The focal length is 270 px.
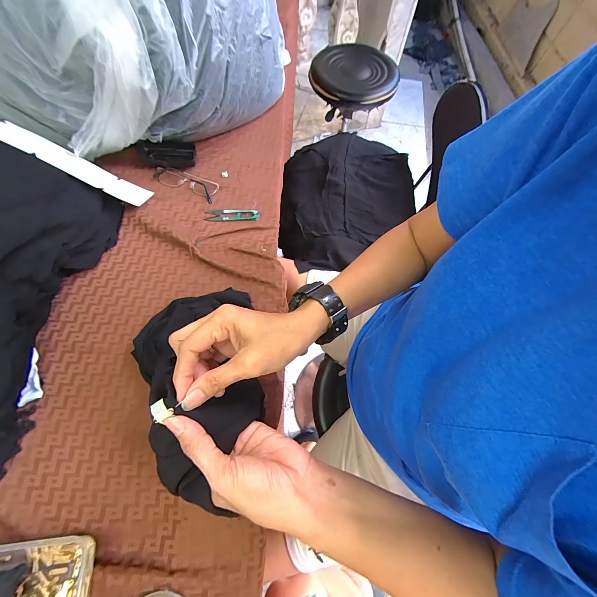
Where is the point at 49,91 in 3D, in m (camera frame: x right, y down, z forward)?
(-0.374, -0.311, 0.403)

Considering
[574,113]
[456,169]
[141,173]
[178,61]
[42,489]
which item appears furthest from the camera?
[141,173]

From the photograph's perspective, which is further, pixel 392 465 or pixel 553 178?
pixel 392 465

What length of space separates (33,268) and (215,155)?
0.374m

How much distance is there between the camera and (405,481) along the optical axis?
376mm

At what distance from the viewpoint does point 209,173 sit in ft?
1.783

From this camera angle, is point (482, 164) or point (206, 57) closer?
point (482, 164)

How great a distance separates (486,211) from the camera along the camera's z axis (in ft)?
0.803

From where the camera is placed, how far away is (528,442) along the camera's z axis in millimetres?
193

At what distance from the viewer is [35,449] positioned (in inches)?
13.78

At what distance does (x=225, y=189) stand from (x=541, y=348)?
1.734ft

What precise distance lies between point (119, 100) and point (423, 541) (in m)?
0.645

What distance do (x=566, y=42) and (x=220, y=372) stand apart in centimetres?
227.0

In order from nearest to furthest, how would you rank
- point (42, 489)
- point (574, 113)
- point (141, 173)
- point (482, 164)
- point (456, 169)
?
1. point (574, 113)
2. point (482, 164)
3. point (456, 169)
4. point (42, 489)
5. point (141, 173)

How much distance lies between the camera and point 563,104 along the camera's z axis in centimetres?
17.8

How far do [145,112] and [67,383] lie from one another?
42.9cm

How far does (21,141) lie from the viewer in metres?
0.422

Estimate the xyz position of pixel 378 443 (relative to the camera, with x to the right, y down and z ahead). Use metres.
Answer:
(0.120, 0.218, 0.403)

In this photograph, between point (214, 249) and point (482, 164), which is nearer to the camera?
point (482, 164)

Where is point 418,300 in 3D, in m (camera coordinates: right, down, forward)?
(0.135, 0.002, 0.302)

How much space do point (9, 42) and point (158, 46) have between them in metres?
0.189

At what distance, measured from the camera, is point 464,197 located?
262mm

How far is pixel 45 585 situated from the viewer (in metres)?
0.290
